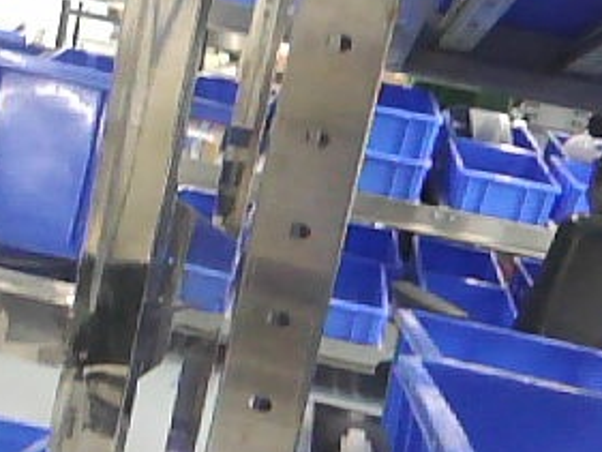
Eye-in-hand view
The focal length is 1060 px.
camera-to-point at x=324, y=99 distance: 56cm
depth to the point at x=11, y=129: 95cm
nearest to cam (the point at x=31, y=136|the point at x=127, y=236): the point at x=127, y=236
range to the point at x=264, y=442: 58cm
